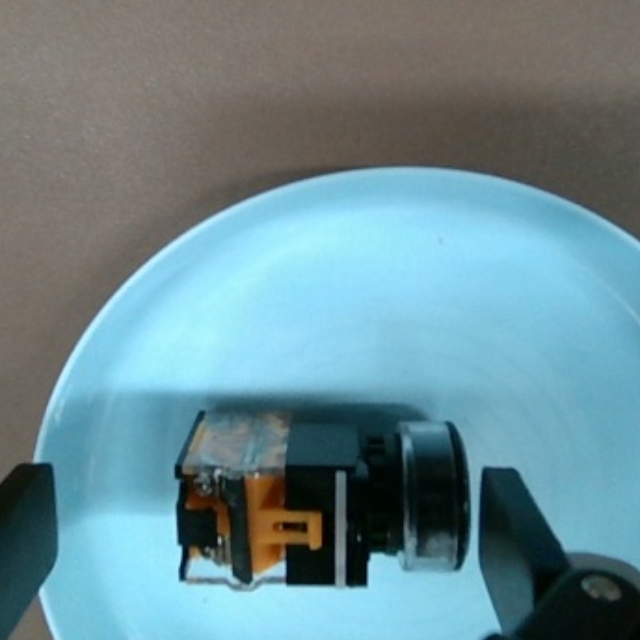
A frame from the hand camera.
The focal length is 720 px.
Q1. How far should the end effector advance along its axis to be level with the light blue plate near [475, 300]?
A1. About 2 cm.

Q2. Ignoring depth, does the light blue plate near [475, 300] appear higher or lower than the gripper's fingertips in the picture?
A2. In the picture, the light blue plate near [475, 300] appears higher than the gripper's fingertips.

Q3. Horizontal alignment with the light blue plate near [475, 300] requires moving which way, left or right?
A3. Easy: right.

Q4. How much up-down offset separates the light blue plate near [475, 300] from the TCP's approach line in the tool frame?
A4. 4 cm up.

